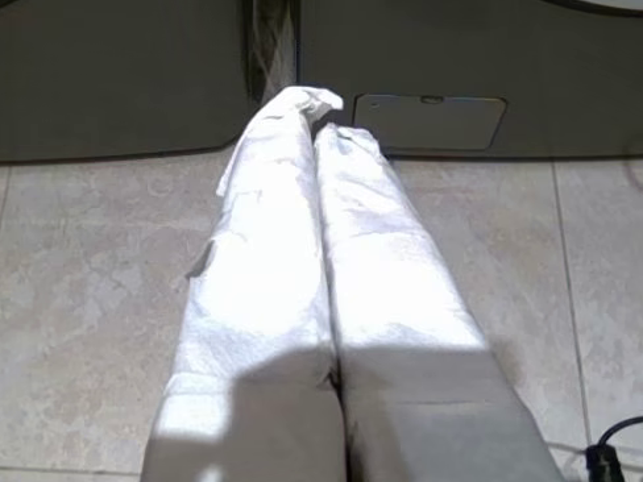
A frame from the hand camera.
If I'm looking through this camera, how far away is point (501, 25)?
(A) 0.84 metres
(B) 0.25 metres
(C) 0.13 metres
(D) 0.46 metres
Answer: (A) 0.84 metres
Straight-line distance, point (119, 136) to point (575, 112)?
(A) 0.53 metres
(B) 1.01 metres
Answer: (A) 0.53 metres
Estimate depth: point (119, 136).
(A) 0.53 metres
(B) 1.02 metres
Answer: (B) 1.02 metres
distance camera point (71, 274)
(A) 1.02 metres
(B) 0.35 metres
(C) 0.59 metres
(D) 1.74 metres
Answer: (A) 1.02 metres
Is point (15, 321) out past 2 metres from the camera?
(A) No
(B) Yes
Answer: (A) No
